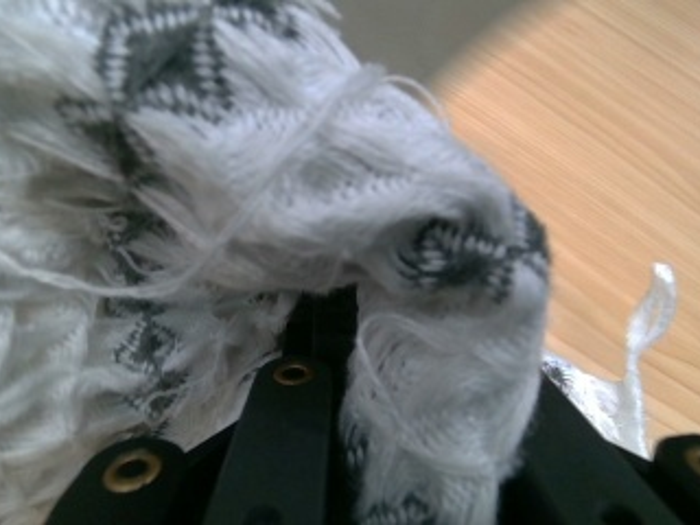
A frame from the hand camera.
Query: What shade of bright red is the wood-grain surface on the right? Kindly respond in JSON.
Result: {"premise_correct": false, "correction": "The wood-grain surface is not bright red; it is a light tan or orange-brown."}
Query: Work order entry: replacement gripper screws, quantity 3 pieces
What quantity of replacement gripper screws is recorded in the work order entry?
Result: 3 pieces
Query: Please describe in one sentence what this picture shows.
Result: A bunched white and dark-patterned cloth with loose threads is positioned at black gripper parts, with a light wood-grain surface behind it.
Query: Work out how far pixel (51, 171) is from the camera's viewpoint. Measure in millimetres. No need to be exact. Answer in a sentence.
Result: That's 62 millimetres.
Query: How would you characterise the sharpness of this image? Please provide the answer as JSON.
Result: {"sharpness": "somewhat soft", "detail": "Fine details appear slightly blurred."}
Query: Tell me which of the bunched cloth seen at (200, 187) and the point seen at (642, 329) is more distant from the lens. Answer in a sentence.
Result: The point seen at (642, 329) is more distant.
